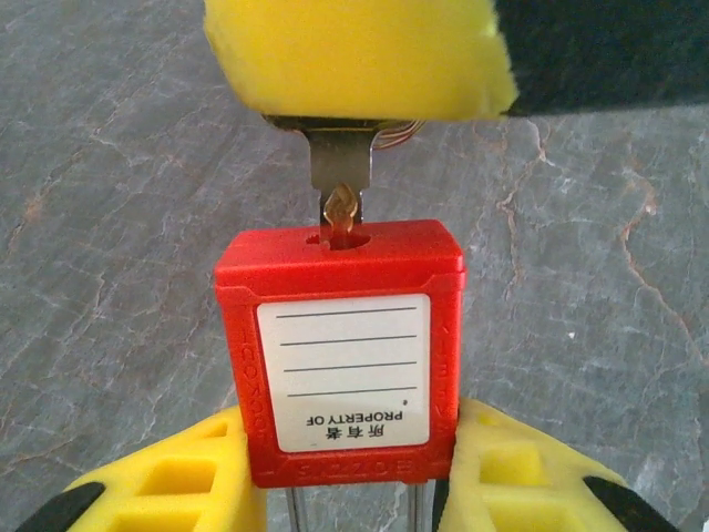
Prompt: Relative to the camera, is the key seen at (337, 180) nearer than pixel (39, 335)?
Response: Yep

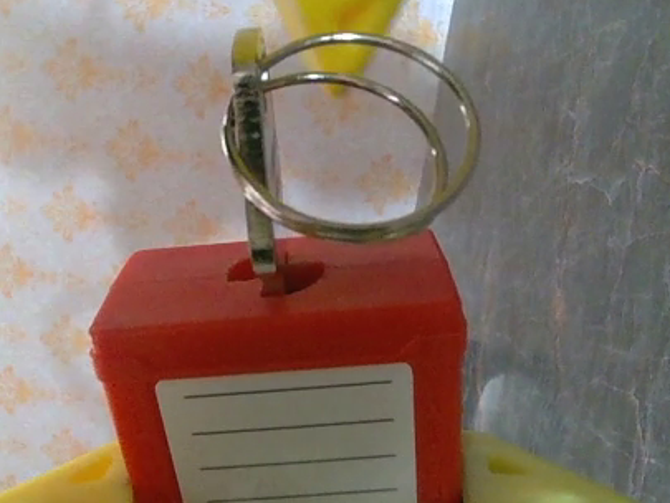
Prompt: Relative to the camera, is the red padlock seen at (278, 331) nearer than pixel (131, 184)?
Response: Yep

